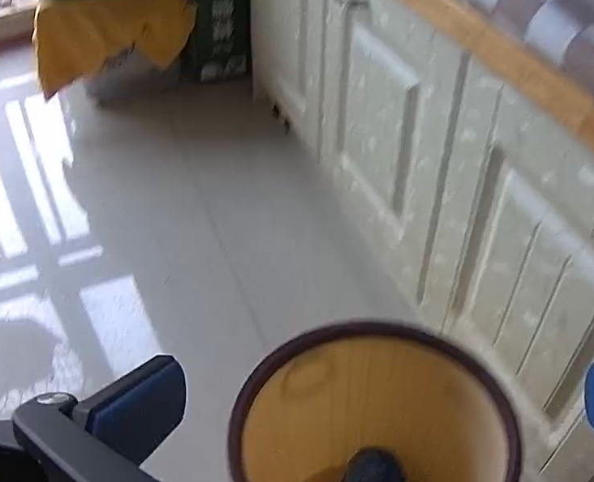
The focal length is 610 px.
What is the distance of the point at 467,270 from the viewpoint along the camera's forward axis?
2.200 feet

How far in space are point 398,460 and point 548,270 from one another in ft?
1.00

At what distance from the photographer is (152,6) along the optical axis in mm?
1154

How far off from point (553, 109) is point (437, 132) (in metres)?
0.23

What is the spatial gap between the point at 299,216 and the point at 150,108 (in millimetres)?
502

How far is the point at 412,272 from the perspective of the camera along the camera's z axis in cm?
80.9

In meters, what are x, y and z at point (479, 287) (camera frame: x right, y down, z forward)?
(0.203, 0.053, 0.656)

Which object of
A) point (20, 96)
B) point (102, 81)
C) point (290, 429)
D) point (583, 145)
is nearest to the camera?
point (583, 145)

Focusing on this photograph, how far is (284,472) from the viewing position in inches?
25.10

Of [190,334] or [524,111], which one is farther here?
[190,334]

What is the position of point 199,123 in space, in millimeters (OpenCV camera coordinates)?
(-214, -250, 1278)

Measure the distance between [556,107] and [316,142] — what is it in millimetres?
646

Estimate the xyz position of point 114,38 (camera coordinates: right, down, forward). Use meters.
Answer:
(-0.382, -0.406, 1.152)

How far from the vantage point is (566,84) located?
0.39 m

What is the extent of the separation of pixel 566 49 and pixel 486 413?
1.067 ft

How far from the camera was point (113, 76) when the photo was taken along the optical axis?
127.1 centimetres

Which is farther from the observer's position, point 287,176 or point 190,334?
point 287,176

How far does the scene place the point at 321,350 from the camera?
1.850ft

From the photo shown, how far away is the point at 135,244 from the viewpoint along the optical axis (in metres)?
1.02

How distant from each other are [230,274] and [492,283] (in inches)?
18.48

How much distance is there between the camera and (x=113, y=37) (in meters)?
1.15

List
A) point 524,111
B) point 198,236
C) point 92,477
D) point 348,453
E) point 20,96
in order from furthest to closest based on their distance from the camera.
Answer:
1. point 20,96
2. point 198,236
3. point 348,453
4. point 524,111
5. point 92,477

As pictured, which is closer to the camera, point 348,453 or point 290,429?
point 290,429
